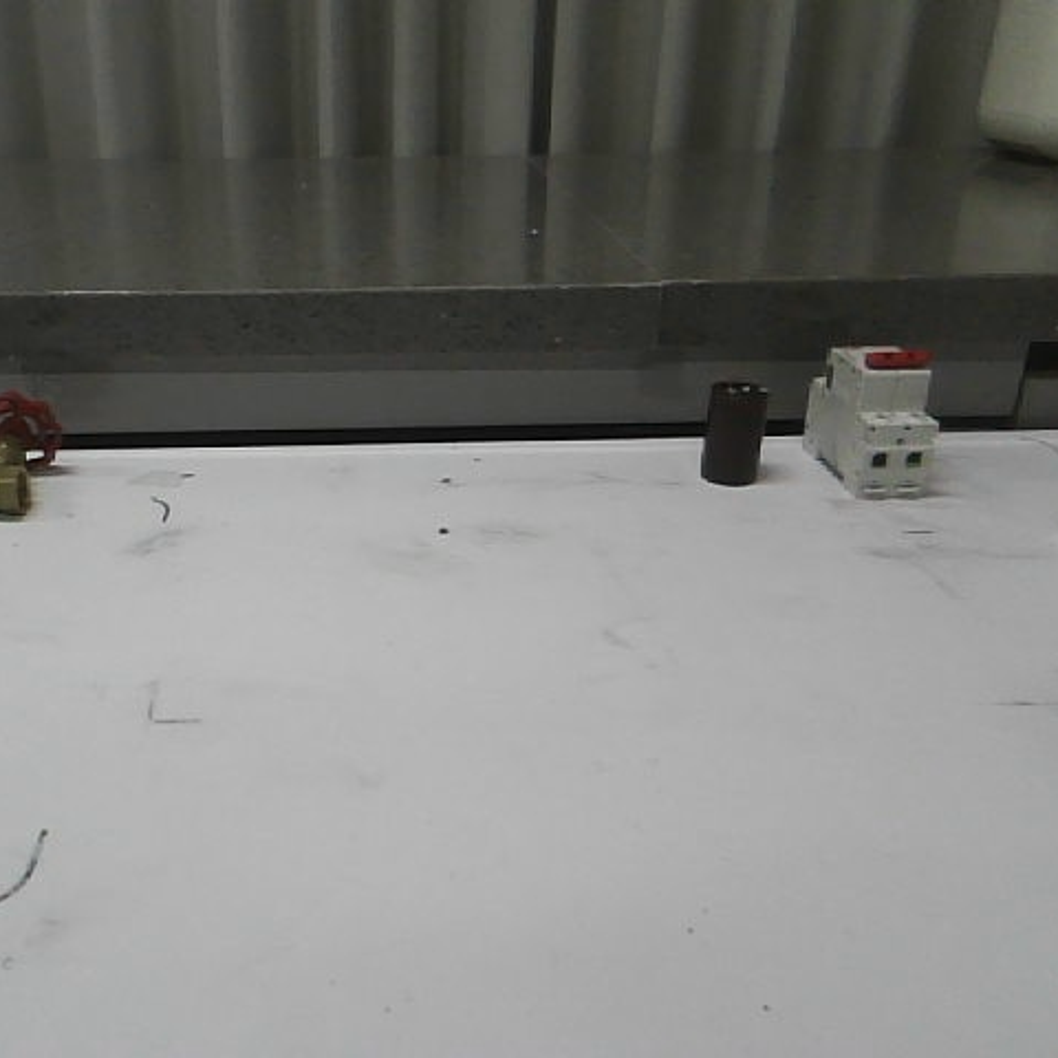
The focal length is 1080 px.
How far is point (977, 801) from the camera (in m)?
0.356
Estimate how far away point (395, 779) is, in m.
0.372
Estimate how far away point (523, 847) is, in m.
0.341
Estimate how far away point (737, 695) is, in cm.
41.6
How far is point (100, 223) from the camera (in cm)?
129.8
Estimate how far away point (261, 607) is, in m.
0.485
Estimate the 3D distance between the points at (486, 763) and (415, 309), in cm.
32.0
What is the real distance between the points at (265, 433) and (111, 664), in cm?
26.0
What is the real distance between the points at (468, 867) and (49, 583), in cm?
26.1
